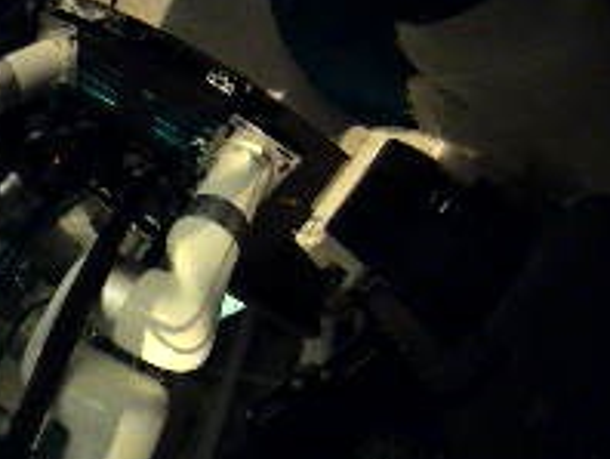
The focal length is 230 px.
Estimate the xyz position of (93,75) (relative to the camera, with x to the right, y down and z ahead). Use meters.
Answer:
(-0.373, -0.287, 0.254)

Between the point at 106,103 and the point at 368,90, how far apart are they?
0.47 m

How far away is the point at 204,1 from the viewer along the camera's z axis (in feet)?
0.56

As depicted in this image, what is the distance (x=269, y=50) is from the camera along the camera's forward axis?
0.22 m

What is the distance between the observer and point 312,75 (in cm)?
22.9

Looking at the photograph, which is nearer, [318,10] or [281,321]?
[318,10]

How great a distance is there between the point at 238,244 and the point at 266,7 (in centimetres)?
28.2

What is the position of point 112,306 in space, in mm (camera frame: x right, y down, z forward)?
(-179, 81, 170)

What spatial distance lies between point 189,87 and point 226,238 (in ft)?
0.85

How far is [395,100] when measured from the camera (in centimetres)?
23.2

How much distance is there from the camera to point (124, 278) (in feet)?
0.62

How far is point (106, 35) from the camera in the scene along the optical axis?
0.21 meters

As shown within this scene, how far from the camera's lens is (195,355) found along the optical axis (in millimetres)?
195

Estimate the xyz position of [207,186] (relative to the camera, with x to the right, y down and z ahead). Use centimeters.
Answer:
(-13.0, -5.8, 29.3)

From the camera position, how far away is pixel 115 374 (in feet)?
0.48

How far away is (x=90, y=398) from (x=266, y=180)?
1.172 feet

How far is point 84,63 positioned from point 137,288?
1.423ft

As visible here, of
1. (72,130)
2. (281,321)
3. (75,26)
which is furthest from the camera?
(281,321)

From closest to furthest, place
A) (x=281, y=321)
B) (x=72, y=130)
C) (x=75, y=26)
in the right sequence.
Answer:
(x=75, y=26) → (x=72, y=130) → (x=281, y=321)

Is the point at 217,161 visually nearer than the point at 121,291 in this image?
No

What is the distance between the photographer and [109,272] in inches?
7.61

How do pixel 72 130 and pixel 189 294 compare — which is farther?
pixel 72 130

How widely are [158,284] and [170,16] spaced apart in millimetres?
318
